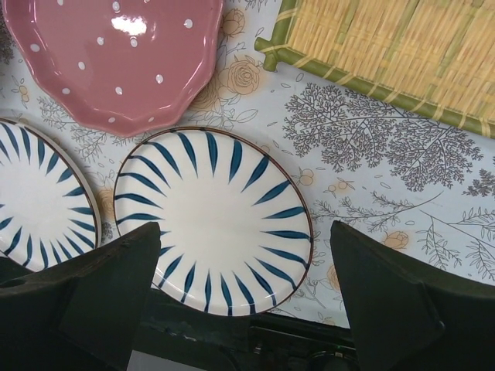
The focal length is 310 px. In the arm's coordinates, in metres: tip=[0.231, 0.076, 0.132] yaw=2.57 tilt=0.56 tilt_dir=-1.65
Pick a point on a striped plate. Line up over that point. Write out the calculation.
Striped plate: at (213, 220)
Going straight down, the gripper lands at: (284, 166)
Error right in the image ≈ -0.069 m
Error up in the image ≈ -0.065 m
Image right, in the arm's axes = (cos(yaw), sin(yaw)) = (cos(2.57), sin(2.57)) = (-0.841, 0.541)
Image up, in the arm's axes = (-sin(yaw), cos(yaw)) = (-0.541, -0.841)
Move = error right × image right + error up × image up = -0.069 × (-0.841, 0.541) + (-0.065) × (-0.541, -0.841) = (0.093, 0.017) m
New position = tip + move = (0.231, 0.076) + (0.093, 0.017) = (0.324, 0.093) m
Length of the move = √(0.093² + 0.017²) = 0.095 m
Lined up before moving (within 0.02 m)? 0.095 ≥ 0.02, so no
